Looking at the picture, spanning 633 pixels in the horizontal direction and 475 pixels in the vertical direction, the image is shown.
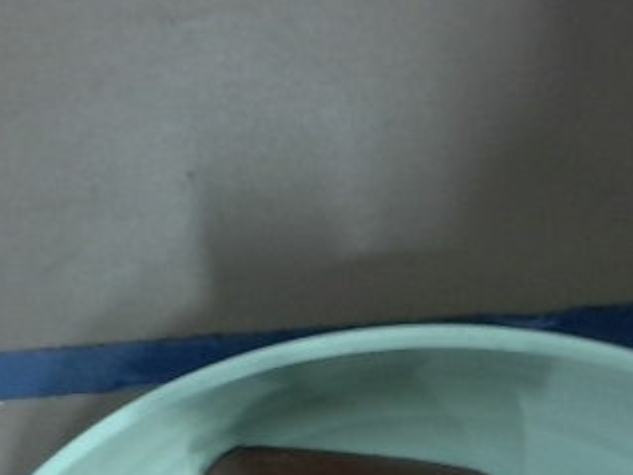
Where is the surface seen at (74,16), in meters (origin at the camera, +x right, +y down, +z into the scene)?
(-0.041, -0.037, 0.156)

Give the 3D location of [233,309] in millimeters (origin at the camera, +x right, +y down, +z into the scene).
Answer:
(-15, 13, 168)

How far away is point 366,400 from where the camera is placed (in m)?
0.167

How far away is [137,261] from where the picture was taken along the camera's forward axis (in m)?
0.168

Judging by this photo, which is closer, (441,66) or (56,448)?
(441,66)

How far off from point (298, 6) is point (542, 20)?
4.0cm

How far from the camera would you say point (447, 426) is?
6.63 inches

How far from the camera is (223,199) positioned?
163 millimetres

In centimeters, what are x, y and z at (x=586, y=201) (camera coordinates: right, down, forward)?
(4.6, -0.6, 15.6)

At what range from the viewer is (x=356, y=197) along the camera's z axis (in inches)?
6.30

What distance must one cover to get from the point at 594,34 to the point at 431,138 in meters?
0.031

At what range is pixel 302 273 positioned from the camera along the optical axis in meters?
0.165

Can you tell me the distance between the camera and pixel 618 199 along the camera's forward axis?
156 mm

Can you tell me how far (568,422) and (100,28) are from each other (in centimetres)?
10.6

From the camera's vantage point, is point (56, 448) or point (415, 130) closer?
point (415, 130)

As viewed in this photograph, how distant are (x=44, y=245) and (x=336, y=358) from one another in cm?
5.7

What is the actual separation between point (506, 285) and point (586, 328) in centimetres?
1.6

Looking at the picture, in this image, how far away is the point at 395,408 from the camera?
16.8 cm

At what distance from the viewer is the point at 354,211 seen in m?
0.161

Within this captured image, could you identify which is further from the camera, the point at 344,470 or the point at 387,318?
the point at 387,318

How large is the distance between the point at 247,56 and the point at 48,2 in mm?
35
